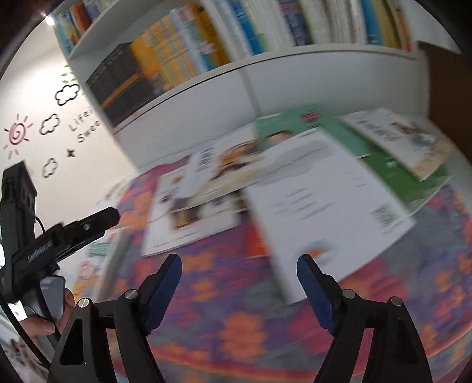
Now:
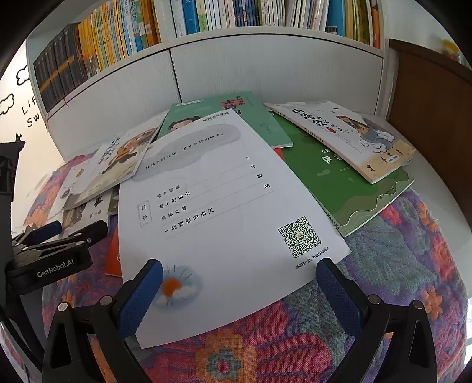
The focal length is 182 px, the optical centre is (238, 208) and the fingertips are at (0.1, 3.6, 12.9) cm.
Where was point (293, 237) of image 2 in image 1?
[381, 216]
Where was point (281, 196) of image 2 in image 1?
[369, 192]
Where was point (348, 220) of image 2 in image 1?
[409, 206]
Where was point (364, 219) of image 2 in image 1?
[419, 205]
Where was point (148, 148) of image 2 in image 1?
[260, 159]
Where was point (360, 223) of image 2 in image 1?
[417, 207]
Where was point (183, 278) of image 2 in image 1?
[323, 247]
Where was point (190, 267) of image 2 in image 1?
[328, 239]
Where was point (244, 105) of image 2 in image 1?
[320, 119]
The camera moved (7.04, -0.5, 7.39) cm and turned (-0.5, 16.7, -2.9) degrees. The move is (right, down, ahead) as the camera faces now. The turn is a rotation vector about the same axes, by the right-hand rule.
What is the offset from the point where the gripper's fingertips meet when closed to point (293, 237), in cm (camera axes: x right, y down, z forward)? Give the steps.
Same point in image 1: (381, 216)
Lens distortion: too large to triangulate
Depth by eye ~ 12.1 cm
Right of the camera ~ 3.8 cm
Down from the camera ~ 2.0 cm
Offset = (right, down, depth) - fingertips = (3.8, 2.0, 12.1) - (0.1, 3.6, 12.9) = (3.7, -1.6, -0.8) cm
If I closed now, would that point be between the fingertips? no
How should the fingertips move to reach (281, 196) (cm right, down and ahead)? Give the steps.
Same point in image 1: (369, 192)
Lens distortion: too large to triangulate
Depth by eye ~ 13.8 cm
Right of the camera = (x - centre x) * depth / focal length = (281 - 238) * 13.8 / 182 = 3.3 cm
Down from the camera = (y - centre y) * depth / focal length = (196 - 208) * 13.8 / 182 = -0.9 cm
Offset = (right, down, depth) - fingertips = (3.3, -0.9, 13.8) - (0.1, 3.6, 12.9) = (3.2, -4.5, 0.9) cm
If I closed now, would that point be between the fingertips? no
